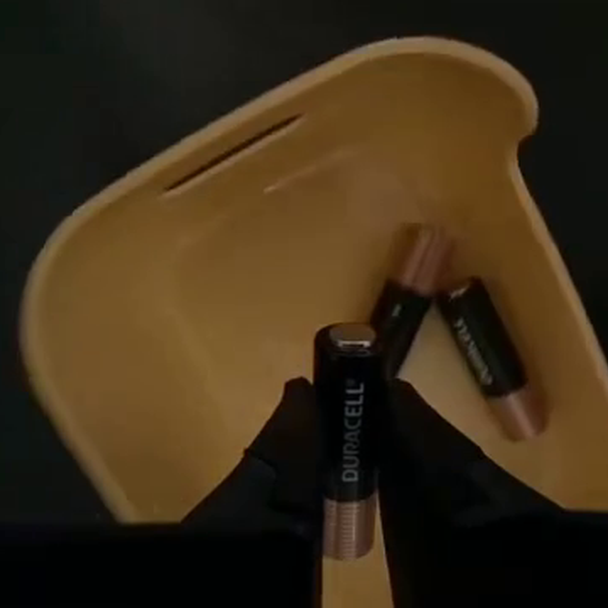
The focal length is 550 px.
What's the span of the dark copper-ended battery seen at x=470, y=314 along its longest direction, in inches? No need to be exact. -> around 2 inches
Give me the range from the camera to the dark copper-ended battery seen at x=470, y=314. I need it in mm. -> around 155 millimeters
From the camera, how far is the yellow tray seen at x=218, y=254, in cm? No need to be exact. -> around 16 centimeters
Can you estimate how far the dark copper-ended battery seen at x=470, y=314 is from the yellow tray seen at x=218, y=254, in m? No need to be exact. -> around 0.07 meters
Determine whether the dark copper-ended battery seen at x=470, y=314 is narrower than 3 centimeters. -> yep
